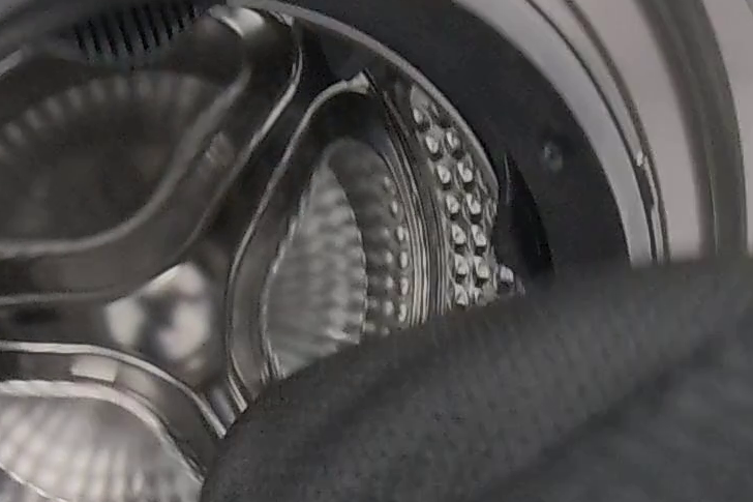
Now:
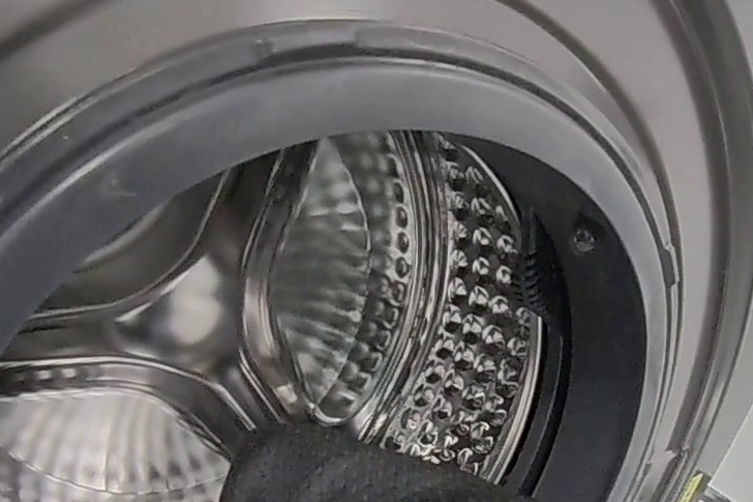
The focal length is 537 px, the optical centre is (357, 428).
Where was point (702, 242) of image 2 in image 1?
[685, 184]
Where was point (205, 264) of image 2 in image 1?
[192, 270]
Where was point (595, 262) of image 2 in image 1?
[567, 182]
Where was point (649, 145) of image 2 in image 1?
[610, 60]
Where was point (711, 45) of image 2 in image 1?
out of view
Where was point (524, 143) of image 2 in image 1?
out of view
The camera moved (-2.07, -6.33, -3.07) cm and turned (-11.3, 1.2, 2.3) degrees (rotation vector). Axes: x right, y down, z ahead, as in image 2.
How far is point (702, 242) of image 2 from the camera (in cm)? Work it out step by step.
In image 1: (685, 184)
Lens distortion: too large to triangulate
Depth by eye ≈ 20.2 cm
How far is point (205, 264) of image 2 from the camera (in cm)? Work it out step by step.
In image 1: (192, 270)
Lens distortion: too large to triangulate
Depth by eye ≈ 37.3 cm
